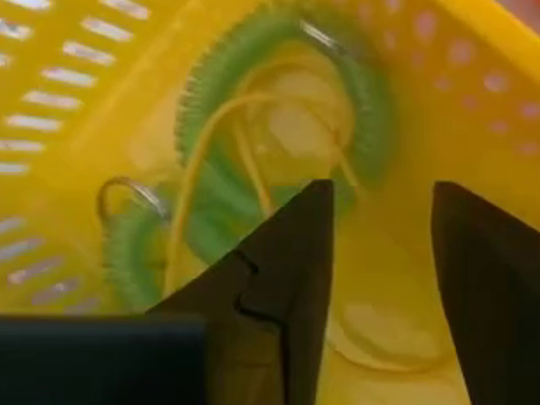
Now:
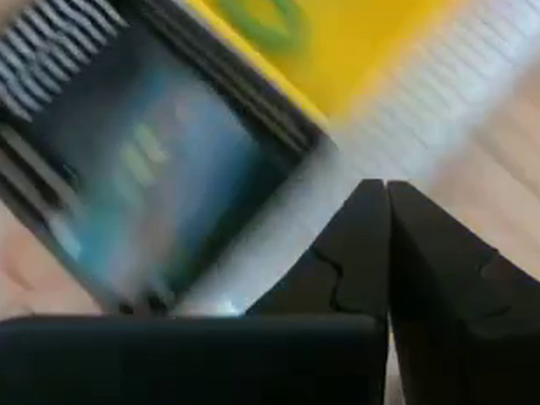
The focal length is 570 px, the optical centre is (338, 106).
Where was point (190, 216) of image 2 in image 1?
out of view
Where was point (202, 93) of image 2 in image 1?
out of view
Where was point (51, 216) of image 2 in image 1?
out of view
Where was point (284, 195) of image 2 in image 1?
out of view
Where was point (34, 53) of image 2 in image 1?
out of view
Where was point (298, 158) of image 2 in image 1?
out of view
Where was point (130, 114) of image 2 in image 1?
out of view
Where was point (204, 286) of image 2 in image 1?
out of view
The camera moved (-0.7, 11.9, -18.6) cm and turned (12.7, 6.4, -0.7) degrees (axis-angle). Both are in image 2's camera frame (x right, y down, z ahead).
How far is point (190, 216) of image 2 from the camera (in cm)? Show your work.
Same point in image 1: out of view, so can't triangulate
Depth ≈ 28.5 cm
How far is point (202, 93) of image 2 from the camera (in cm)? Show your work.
Same point in image 1: out of view, so can't triangulate
Depth ≈ 29.8 cm
